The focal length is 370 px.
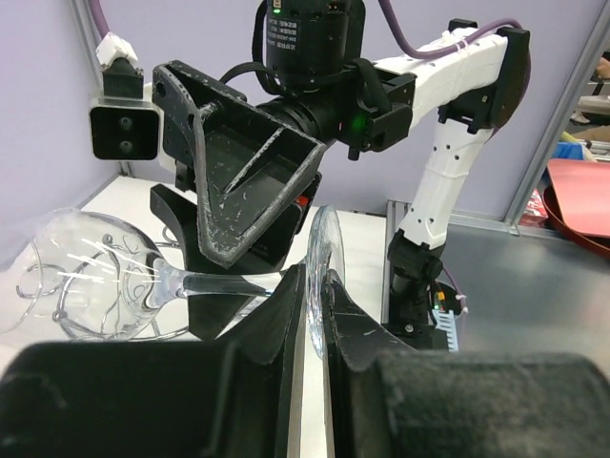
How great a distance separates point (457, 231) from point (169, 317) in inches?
25.74

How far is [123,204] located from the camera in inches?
35.01

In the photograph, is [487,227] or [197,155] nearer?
[197,155]

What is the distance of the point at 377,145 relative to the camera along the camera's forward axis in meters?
0.312

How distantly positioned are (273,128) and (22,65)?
2.565ft

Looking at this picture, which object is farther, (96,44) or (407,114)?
(96,44)

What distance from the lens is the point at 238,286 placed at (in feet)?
0.668

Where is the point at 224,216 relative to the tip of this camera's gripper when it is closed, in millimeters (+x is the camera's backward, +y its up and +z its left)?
(-7, 25, 37)

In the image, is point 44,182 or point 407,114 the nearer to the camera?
point 407,114

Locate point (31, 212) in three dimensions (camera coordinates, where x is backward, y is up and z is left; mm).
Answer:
(-766, 36, 579)

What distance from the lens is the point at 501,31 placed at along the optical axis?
0.417 meters

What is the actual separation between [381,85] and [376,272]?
0.513 meters

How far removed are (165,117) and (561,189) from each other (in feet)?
3.321

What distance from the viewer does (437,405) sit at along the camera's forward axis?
0.031 m

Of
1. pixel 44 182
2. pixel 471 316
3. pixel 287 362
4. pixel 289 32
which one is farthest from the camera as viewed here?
pixel 44 182

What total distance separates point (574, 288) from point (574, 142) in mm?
520

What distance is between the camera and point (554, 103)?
0.733 m

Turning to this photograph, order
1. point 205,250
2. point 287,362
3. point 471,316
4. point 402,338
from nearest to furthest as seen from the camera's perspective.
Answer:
1. point 287,362
2. point 205,250
3. point 402,338
4. point 471,316

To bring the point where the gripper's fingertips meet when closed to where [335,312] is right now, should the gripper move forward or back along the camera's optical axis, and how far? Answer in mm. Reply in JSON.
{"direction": "back", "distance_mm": 52}

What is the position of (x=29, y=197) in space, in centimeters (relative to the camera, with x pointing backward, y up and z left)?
(-75.7, 6.5, 57.7)

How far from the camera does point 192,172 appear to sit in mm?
242

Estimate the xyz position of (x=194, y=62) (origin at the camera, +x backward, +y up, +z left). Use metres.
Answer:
(-0.827, 0.373, 0.257)

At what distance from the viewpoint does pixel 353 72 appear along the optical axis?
27.8 cm

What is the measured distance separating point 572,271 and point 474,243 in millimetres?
201

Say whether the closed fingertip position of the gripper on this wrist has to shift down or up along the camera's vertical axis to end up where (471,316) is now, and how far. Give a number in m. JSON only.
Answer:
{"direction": "down", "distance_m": 0.139}

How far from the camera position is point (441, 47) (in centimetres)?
39.4

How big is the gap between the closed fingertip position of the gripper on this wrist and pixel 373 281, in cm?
60.8
